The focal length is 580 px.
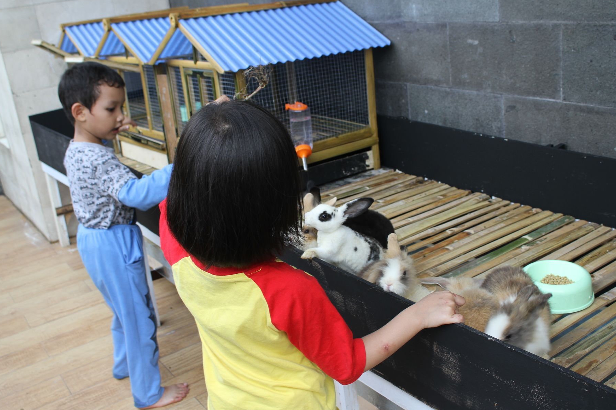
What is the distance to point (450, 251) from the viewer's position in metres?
2.21

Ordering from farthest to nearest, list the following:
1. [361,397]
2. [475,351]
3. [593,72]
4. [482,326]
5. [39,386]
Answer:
[39,386] → [593,72] → [361,397] → [482,326] → [475,351]

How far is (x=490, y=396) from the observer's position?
1187 millimetres

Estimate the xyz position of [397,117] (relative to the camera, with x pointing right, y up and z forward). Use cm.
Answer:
(49, 48, 317)

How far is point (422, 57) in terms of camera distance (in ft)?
9.74

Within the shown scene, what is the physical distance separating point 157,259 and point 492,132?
183 cm

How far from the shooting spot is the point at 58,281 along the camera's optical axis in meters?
3.76

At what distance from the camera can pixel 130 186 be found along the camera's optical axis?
201cm

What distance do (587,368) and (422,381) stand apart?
1.58 ft

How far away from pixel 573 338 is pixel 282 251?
1.02 metres

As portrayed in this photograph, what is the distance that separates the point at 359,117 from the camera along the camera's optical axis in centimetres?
320

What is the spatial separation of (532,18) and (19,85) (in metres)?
3.45

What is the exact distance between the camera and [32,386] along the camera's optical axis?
268cm

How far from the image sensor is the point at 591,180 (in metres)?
2.27

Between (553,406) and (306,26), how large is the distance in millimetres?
2351

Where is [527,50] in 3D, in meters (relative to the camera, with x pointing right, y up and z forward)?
(0.94, 0.66, 2.46)

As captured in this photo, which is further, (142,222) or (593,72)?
(142,222)

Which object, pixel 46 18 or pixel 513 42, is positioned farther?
pixel 46 18

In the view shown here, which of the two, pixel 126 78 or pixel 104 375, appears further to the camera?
pixel 126 78

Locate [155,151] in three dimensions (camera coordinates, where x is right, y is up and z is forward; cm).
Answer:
(-85, 30, 323)

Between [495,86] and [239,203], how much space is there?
2015mm

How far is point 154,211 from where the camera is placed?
2.59 meters

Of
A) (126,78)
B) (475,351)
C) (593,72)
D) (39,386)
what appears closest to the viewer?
(475,351)
